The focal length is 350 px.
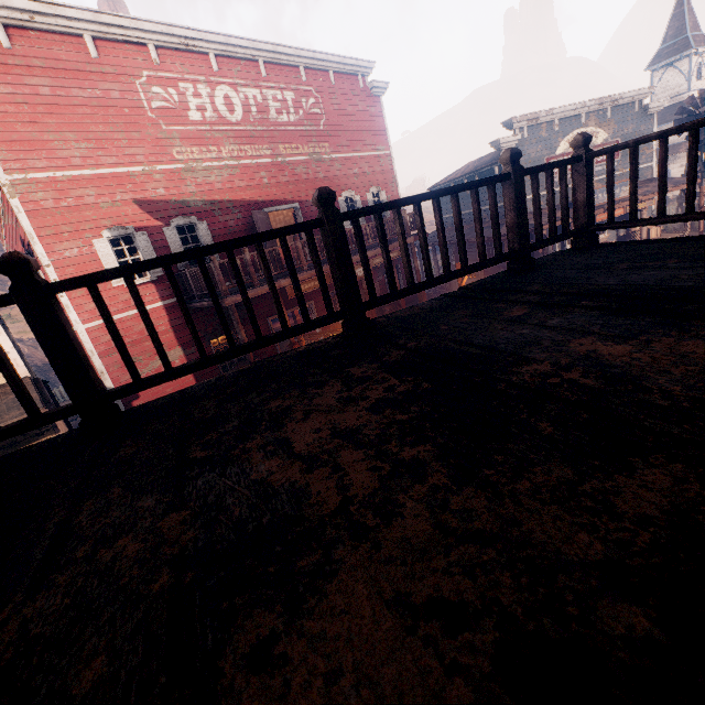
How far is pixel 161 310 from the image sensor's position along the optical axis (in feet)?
37.8

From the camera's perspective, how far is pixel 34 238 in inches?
366

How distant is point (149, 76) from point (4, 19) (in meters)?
3.19

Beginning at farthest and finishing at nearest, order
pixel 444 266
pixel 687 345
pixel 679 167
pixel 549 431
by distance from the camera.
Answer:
pixel 679 167
pixel 444 266
pixel 687 345
pixel 549 431

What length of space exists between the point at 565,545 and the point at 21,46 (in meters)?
14.5

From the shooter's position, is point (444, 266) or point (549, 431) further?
point (444, 266)

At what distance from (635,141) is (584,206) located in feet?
2.15

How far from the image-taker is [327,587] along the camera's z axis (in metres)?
0.85

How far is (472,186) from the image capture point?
10.0 feet

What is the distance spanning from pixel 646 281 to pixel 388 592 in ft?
8.58

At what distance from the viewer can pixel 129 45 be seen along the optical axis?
10484mm

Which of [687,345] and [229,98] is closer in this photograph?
[687,345]

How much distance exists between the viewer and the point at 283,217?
17469mm

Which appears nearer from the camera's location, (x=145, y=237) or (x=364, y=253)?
(x=364, y=253)

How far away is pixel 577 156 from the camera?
3.52m

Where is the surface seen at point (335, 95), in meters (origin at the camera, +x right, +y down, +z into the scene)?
(-0.77, -11.61, 15.91)

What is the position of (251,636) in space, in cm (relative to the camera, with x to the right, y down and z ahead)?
(-22, 63, 79)

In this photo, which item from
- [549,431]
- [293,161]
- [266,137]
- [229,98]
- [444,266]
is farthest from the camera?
[293,161]

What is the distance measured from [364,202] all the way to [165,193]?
933 centimetres

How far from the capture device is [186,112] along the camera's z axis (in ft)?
38.3

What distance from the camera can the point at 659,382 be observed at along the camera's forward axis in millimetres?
1276

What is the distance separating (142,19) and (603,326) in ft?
48.7

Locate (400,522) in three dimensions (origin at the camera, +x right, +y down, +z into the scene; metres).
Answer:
(0.13, 0.47, 0.98)
